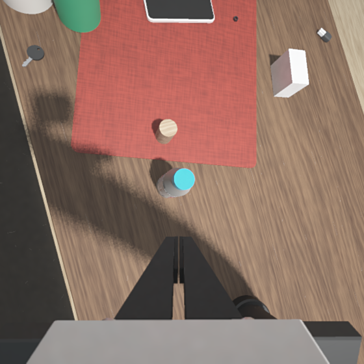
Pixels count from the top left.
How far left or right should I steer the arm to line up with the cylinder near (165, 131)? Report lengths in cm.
2.2 centimetres to the left or so.
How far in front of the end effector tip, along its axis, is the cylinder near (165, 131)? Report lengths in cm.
Estimated 29.2 centimetres.
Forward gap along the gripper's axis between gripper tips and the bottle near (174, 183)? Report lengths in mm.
202 millimetres along the approach axis.
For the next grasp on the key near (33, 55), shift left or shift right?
Left.
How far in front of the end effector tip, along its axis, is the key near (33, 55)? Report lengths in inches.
About 12.8 inches.
